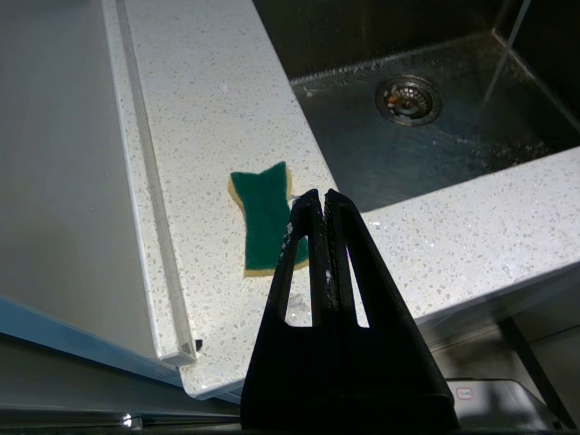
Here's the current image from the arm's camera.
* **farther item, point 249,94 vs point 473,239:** point 249,94
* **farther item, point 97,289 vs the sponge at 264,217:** the sponge at 264,217
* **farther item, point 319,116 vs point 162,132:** point 319,116
